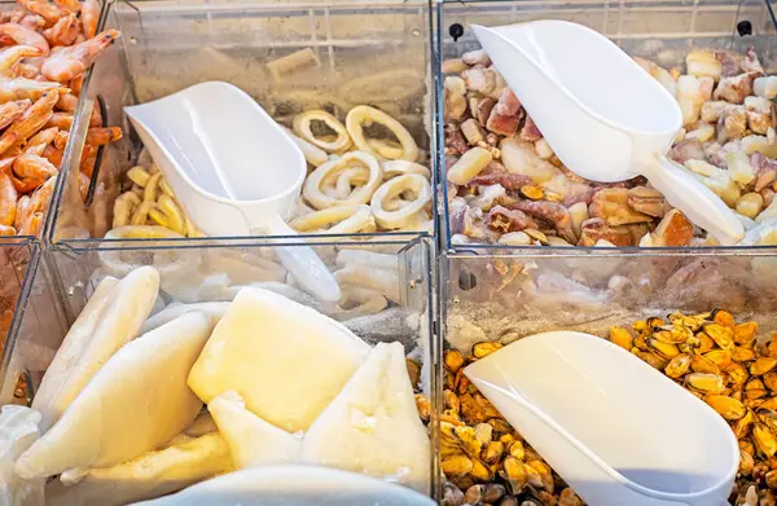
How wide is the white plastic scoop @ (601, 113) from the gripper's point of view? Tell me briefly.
Maybe 0.10 m.
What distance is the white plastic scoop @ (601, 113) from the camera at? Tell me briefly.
Somewhere near 1.03 m.
